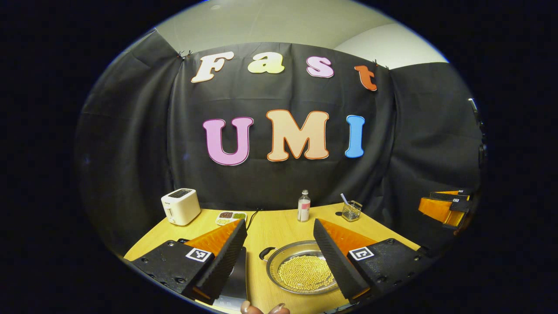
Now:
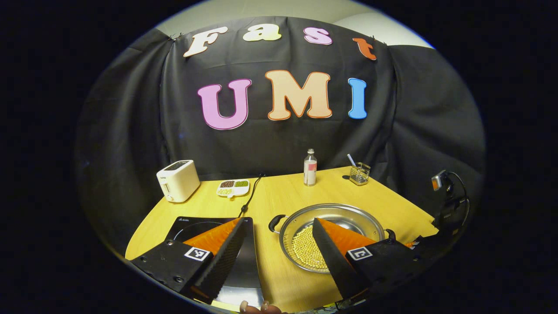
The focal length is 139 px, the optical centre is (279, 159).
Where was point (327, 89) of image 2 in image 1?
[325, 129]
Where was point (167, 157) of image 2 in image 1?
[171, 182]
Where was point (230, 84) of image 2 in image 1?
[233, 121]
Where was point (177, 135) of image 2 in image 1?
[182, 163]
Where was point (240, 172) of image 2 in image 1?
[239, 204]
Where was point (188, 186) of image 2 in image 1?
[190, 212]
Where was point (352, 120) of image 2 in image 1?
[348, 159]
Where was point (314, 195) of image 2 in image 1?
[306, 231]
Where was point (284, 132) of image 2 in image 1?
[282, 172]
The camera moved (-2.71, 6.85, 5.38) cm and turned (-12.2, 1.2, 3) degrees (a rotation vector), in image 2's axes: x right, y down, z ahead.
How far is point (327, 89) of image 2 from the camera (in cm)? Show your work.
Match in image 1: (325, 129)
Lens distortion: too large to triangulate
Depth ≈ 62.0 cm
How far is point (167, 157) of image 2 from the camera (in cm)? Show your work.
Match in image 1: (171, 182)
Lens distortion: too large to triangulate
Depth ≈ 65.6 cm
